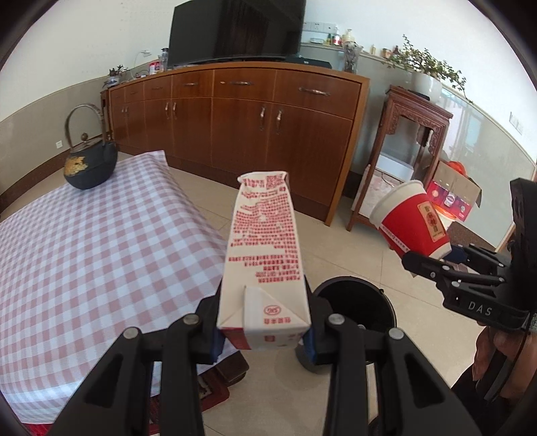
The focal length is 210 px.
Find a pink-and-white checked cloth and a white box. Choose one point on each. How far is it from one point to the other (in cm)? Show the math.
Pink-and-white checked cloth: pixel (96, 262), depth ~ 19.9 cm
White box: pixel (263, 312), depth ~ 7.5 cm
Difference across the image ~ 21.7 cm
Depth difference = 19.9 - 7.5 = 12.4 cm
Total distance = sqrt(difference across the image**2 + depth difference**2) = sqrt(21.7**2 + 12.4**2) = 25.0 cm
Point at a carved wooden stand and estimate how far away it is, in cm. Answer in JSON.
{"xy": [398, 99], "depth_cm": 58.0}
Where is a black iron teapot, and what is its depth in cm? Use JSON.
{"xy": [94, 152], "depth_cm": 29.6}
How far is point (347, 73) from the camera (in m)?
0.611
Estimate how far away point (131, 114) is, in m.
1.347
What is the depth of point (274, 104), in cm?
84.4
